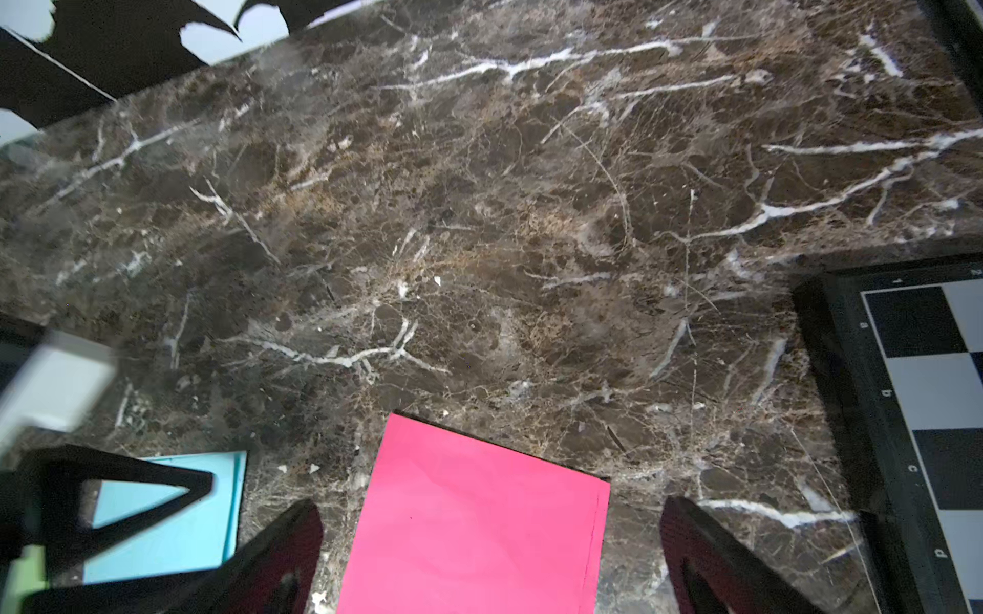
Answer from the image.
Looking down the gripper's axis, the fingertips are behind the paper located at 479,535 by 7.8 centimeters.
